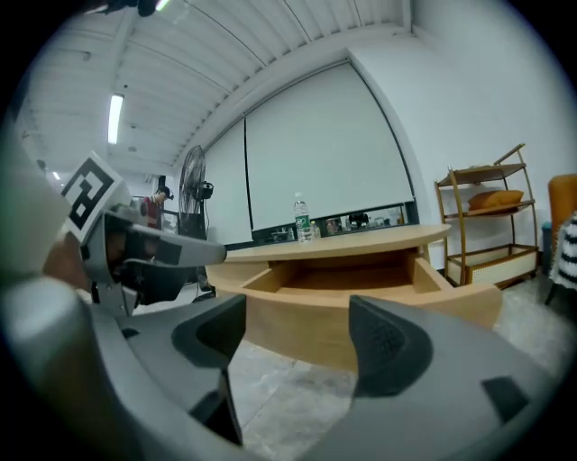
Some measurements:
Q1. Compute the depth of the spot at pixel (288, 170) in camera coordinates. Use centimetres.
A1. 142.9

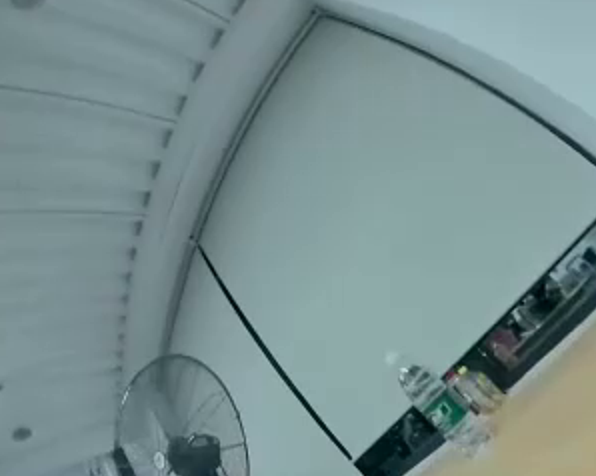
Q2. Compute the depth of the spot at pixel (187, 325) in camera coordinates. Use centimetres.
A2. 260.5

